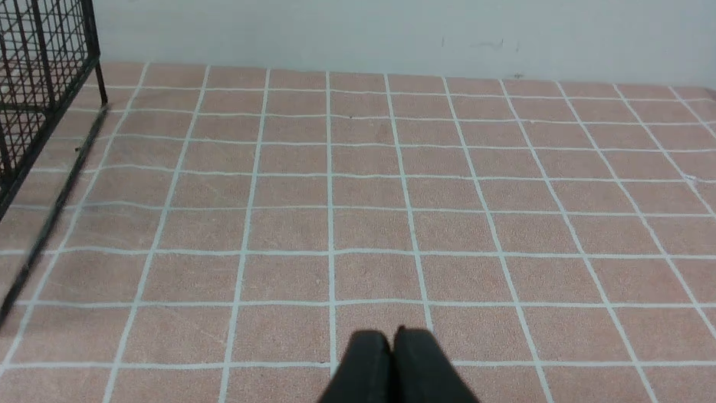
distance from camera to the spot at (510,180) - 51.3 cm
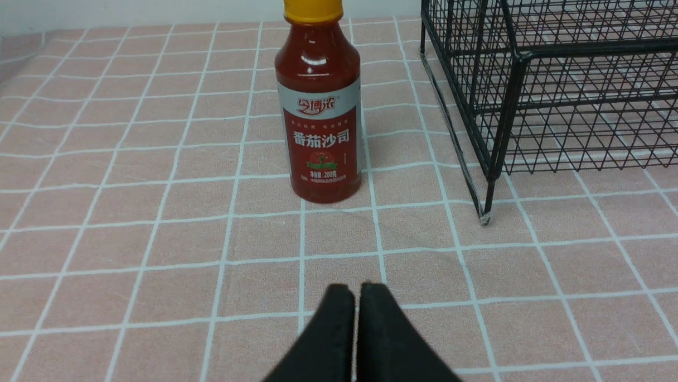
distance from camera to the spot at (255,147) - 39.3 cm
